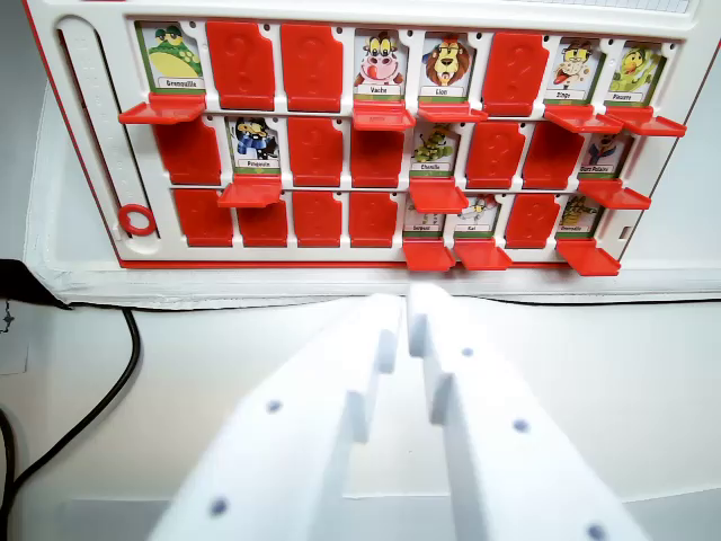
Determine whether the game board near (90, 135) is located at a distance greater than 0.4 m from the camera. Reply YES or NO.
NO
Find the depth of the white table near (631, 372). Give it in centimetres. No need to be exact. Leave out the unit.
26
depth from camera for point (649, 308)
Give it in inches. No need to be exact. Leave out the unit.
11
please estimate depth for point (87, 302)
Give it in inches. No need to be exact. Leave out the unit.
9
